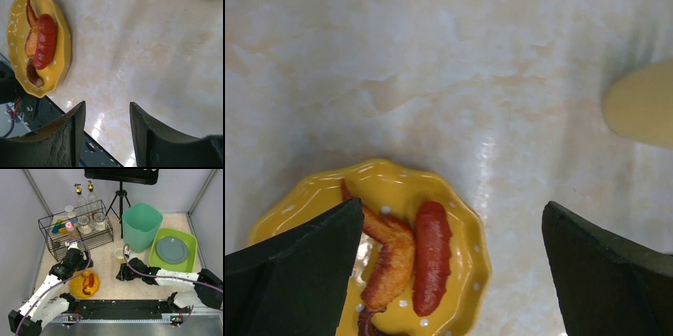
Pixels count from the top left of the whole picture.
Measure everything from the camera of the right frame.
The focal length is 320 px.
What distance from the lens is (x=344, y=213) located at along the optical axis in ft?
0.41

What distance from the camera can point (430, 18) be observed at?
10.10 inches

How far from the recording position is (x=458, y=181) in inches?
11.09

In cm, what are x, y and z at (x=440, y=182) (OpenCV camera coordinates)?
(-0.7, 1.2, 25.2)

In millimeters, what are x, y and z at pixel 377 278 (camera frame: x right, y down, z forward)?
(-55, 85, 240)

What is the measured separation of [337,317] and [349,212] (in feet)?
0.13

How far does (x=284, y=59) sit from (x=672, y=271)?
0.848 ft

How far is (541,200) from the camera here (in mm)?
307

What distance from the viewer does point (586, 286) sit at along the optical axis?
0.10 m

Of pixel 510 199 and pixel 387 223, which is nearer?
pixel 387 223

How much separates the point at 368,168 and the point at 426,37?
0.12m

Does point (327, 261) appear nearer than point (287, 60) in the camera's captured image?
Yes

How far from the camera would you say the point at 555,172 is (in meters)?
0.31

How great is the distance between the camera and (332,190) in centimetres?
23.8

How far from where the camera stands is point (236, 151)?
0.761ft

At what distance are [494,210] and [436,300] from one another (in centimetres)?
9.5

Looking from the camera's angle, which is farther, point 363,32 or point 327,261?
point 363,32
